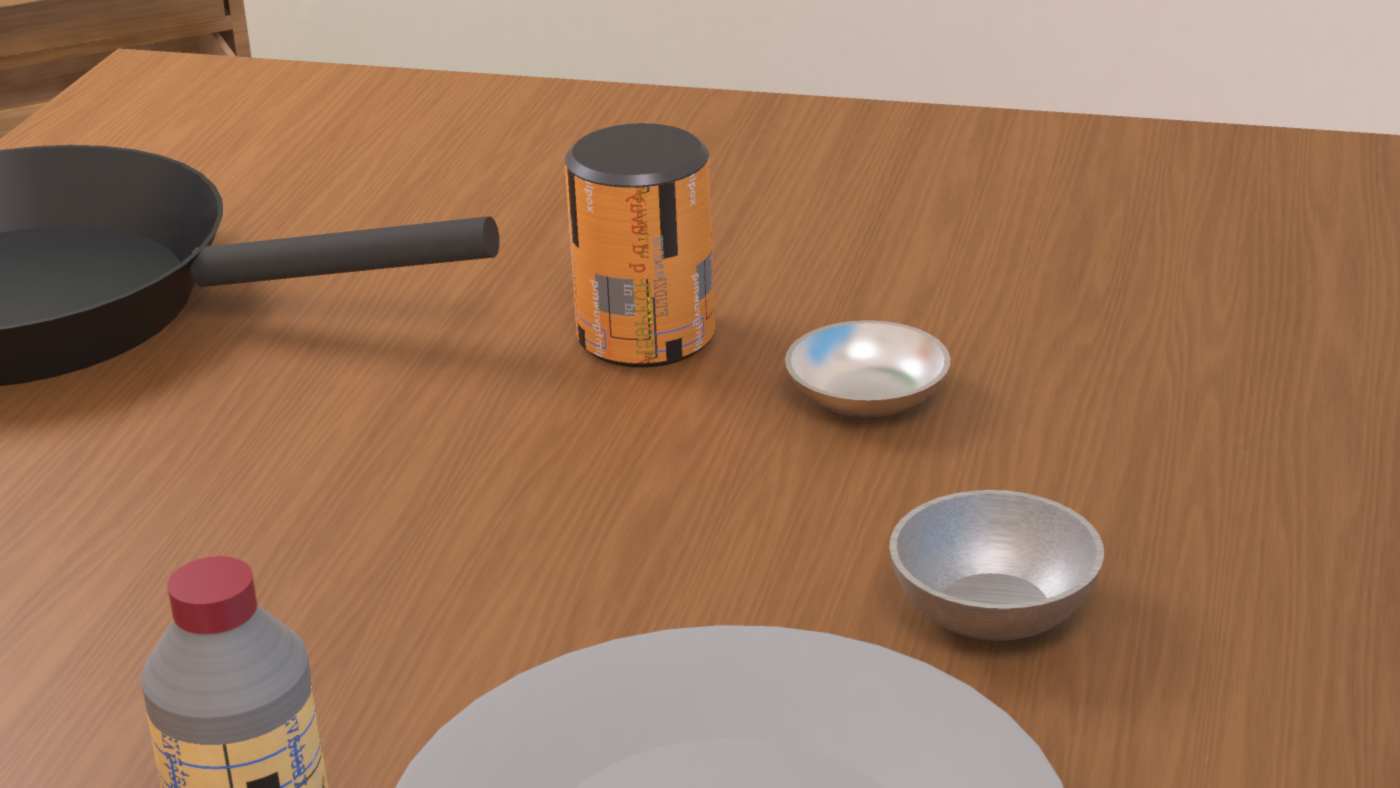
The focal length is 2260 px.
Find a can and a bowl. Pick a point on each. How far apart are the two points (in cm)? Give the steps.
Can: at (641, 244), depth: about 114.2 cm
Bowl: at (867, 367), depth: about 116.4 cm
Gap across the image: about 13.1 cm
Depth gap = 116.4 - 114.2 = 2.2 cm
Distance = sqrt(gap across the image^2 + depth gap^2) = sqrt(13.1^2 + 2.2^2) = 13.3 cm
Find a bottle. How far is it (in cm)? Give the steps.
Pixel: (230, 688)
Edges: (142, 690), (309, 666)
Size in pixels = sqrt((309 - 142)^2 + (690 - 666)^2) = 169 px
True size: about 5.9 cm
Distance = focal length * true size / size in pixels = 2260 * 5.9 / 169 = 78.9 cm
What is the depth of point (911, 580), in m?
0.945
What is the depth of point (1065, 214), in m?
1.325
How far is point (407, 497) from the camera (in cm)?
107.9
